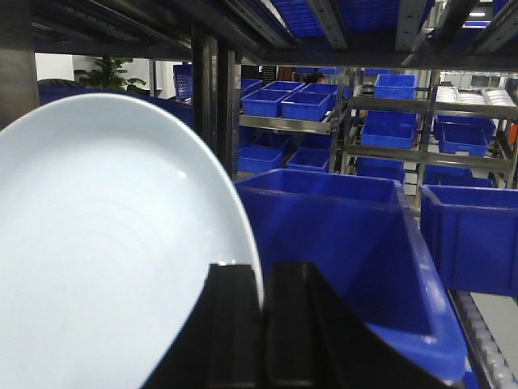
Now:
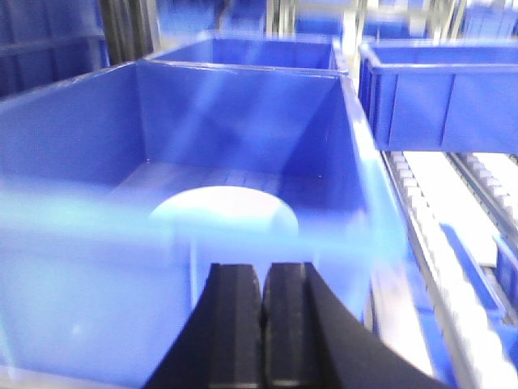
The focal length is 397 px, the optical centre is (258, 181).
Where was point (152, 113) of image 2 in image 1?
hidden
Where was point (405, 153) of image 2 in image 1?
[472, 293]
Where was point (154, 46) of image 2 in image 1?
[233, 176]
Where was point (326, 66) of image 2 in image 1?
[388, 201]
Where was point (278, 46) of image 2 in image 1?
[342, 182]
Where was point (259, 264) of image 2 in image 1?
hidden
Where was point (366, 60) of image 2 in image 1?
[427, 199]
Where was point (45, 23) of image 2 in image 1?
hidden
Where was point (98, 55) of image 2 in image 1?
hidden
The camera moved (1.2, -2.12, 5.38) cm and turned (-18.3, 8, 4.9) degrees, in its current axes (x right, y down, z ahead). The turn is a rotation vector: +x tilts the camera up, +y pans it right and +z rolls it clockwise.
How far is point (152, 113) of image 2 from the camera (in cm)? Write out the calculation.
Same point in image 1: hidden, so can't triangulate
Depth by eye ≈ 64.8 cm
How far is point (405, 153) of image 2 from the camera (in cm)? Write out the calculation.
Same point in image 1: (472, 293)
Lens distortion: small
Without the rotation = (472, 293) rotated by (18.3, -8, -4.9) degrees = (403, 146)
Disparity in y = 146 - 153 = -7 px, too small to triangulate
Depth by eye ≈ 84.1 cm
